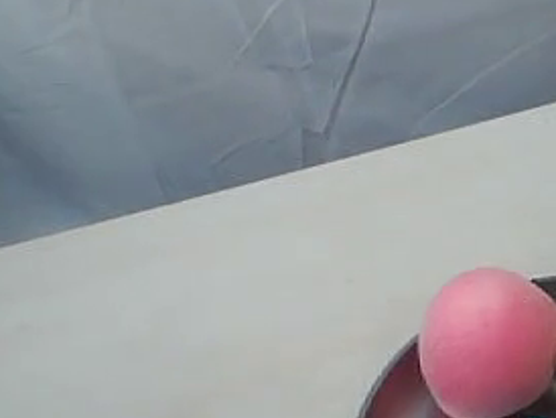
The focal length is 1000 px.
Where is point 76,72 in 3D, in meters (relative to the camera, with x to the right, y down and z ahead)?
(-0.159, -0.108, 0.821)

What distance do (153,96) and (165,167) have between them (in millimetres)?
73

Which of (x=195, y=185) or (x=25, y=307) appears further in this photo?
(x=195, y=185)

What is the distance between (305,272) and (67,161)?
0.310 metres

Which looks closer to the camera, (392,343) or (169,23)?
(392,343)

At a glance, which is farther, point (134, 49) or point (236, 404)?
point (134, 49)

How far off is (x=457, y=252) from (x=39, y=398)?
276 mm

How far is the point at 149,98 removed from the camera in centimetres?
84.5

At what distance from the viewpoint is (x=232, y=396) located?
58.9 centimetres

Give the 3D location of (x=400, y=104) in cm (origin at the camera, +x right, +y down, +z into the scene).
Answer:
(11.0, -9.4, 89.1)

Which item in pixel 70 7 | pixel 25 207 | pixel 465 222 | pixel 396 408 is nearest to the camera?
pixel 396 408

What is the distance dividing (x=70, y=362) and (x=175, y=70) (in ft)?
0.950

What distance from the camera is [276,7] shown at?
813 millimetres

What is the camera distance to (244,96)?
0.859 meters

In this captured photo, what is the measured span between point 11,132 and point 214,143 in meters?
0.166

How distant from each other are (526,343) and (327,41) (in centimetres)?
41.0

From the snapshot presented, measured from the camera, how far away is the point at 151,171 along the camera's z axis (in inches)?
35.12

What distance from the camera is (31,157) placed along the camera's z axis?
880 mm

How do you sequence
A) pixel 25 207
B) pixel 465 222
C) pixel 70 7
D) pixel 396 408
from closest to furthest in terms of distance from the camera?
1. pixel 396 408
2. pixel 465 222
3. pixel 70 7
4. pixel 25 207

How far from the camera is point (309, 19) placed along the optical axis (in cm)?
82.5

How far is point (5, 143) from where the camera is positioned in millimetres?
870

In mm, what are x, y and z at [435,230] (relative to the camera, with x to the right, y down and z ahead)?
(105, 14, 663)

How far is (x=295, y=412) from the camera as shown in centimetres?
57.1
